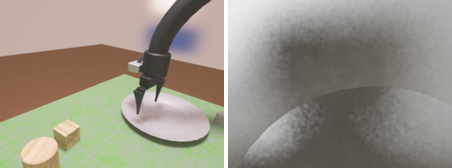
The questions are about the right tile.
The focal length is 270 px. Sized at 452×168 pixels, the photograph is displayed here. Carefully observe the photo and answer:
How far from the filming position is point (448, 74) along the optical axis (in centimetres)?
13.6

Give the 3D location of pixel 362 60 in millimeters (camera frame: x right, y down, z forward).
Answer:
(10, -11, 129)

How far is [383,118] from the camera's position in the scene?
137mm

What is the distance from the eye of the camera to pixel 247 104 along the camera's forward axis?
0.122 metres

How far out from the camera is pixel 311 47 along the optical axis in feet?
0.399

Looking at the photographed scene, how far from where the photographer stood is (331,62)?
12.6cm

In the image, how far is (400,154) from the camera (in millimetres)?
139

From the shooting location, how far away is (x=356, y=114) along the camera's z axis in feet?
0.441

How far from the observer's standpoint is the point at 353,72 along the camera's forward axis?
0.130m

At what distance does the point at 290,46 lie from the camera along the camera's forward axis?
119 mm
